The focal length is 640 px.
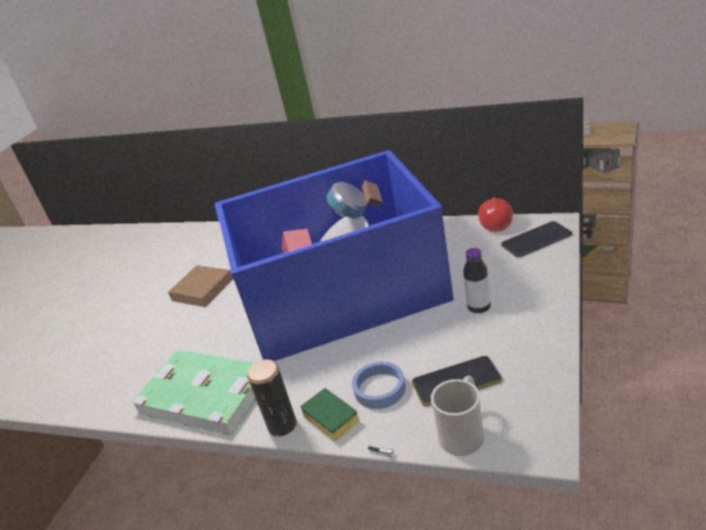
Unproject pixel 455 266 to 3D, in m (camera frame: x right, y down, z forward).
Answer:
(0.221, 0.004, 1.402)

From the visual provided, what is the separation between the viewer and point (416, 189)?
1270mm

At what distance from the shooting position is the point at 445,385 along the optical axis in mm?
999

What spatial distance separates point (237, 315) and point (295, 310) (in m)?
0.24

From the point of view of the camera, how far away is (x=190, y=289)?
1.48 m

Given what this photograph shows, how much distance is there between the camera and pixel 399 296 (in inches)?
49.70

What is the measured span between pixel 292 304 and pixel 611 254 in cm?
181.2

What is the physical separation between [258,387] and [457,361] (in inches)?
14.35

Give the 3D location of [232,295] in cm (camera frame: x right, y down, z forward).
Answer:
(-27.7, 6.9, 147.6)

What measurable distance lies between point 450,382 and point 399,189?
0.53 meters

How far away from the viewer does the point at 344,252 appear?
3.860ft

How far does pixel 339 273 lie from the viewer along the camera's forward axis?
1196 millimetres

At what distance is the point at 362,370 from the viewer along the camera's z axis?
3.785 ft

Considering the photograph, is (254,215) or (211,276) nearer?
(254,215)

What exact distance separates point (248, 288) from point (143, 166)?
1127 mm

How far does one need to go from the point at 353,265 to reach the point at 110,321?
2.102ft

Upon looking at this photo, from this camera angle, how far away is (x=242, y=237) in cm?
142.7

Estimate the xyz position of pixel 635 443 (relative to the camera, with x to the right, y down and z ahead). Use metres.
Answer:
(0.886, 0.558, 2.024)

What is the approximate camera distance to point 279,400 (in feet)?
3.44
